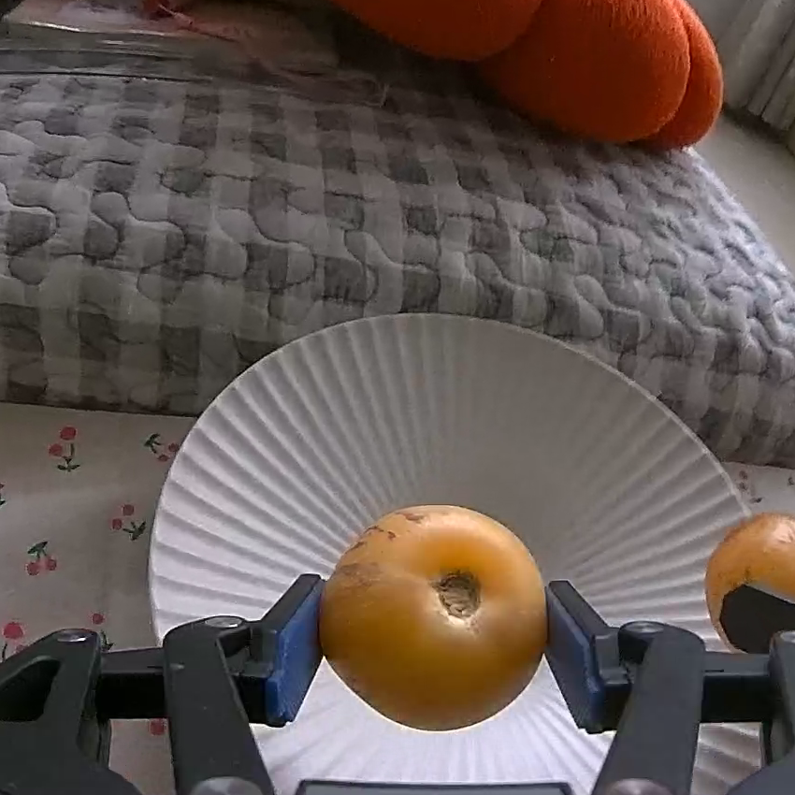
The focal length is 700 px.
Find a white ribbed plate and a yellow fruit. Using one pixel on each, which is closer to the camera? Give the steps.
White ribbed plate: at (363, 420), depth: about 24.6 cm
Yellow fruit: at (431, 610), depth: about 12.9 cm
Compare the depths: 12.9 < 24.6
Closer: yellow fruit
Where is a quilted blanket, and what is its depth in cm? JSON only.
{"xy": [98, 242], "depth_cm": 22.3}
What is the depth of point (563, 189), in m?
0.318
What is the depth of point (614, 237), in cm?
30.7
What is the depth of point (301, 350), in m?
0.240
